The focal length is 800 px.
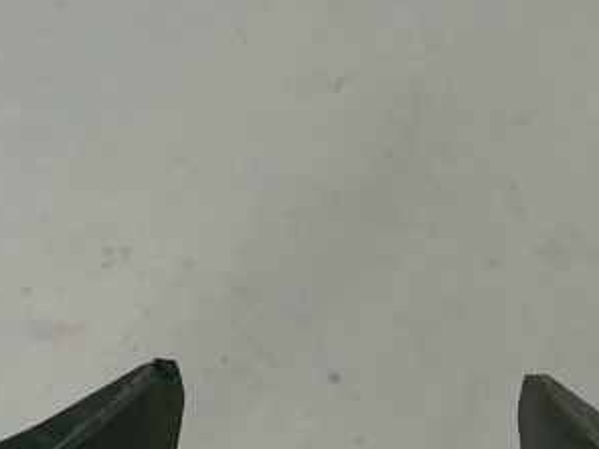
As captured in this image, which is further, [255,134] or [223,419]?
[255,134]

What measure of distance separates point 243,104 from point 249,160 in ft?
0.12

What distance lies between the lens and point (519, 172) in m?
0.40

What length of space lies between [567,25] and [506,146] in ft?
0.28

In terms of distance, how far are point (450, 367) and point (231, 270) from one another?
0.12 metres

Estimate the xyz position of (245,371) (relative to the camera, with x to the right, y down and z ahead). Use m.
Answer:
(-0.025, 0.069, 0.372)

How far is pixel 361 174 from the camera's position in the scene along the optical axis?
409 mm

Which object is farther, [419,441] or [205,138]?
[205,138]

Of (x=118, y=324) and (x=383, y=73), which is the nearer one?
(x=118, y=324)

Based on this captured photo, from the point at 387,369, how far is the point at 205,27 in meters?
0.22

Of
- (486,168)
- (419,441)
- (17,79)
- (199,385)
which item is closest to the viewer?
(419,441)

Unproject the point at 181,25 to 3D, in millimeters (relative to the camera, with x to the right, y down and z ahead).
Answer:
(-65, -110, 464)

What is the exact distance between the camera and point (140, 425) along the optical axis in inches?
5.04

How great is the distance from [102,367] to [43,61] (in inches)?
7.25

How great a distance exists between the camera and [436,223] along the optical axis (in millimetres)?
392

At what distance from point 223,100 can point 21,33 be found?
0.422 ft

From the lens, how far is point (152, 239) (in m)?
0.41

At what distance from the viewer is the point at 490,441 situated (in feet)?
1.12

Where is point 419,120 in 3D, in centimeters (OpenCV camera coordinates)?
(6.3, -5.4, 41.9)

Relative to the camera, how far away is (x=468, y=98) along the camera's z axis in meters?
0.42

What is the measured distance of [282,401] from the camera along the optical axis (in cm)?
36.3

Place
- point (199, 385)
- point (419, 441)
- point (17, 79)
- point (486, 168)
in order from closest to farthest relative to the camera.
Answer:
point (419, 441), point (199, 385), point (486, 168), point (17, 79)

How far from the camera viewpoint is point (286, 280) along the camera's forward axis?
0.39 metres
